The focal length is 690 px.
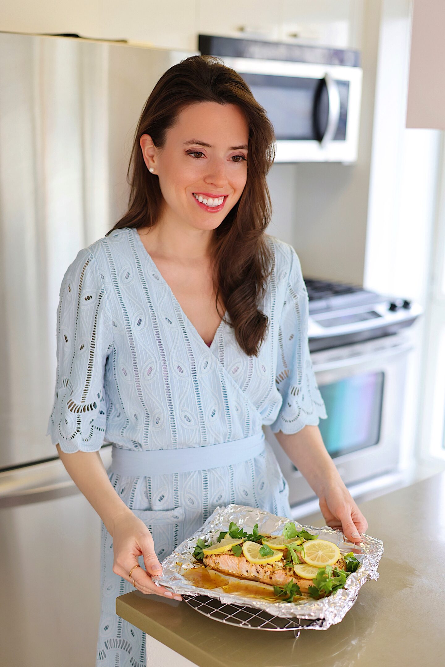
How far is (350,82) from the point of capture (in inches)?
103

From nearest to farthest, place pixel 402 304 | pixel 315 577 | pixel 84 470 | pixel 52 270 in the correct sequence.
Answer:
pixel 315 577 < pixel 84 470 < pixel 52 270 < pixel 402 304

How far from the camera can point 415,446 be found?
3371 millimetres

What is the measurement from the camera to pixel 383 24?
8.70ft

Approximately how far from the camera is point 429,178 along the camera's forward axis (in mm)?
3137

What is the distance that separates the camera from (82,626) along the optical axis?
1.91m

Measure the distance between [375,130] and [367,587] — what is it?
2138mm

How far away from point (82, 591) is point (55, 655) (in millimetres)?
184

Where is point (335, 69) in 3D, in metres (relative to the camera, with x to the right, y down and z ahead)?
(0.41, -0.97, 2.55)

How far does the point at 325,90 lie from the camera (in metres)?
2.48

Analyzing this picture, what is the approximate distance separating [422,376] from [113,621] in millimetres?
2382

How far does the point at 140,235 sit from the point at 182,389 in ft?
0.99

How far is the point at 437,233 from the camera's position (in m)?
3.22

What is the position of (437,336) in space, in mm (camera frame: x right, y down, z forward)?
(1005, 14, 3246)

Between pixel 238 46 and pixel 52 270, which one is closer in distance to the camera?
pixel 52 270

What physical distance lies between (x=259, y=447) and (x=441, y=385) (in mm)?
2171

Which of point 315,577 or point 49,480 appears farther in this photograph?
point 49,480

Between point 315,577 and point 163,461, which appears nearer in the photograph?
point 315,577

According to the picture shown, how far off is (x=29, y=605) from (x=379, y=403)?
1536mm

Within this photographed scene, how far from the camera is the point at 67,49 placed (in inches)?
63.3

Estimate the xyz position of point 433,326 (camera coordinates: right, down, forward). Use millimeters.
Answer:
(989, -33, 3260)

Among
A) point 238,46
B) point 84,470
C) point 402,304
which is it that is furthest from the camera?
point 402,304

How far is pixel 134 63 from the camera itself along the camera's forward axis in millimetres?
1728
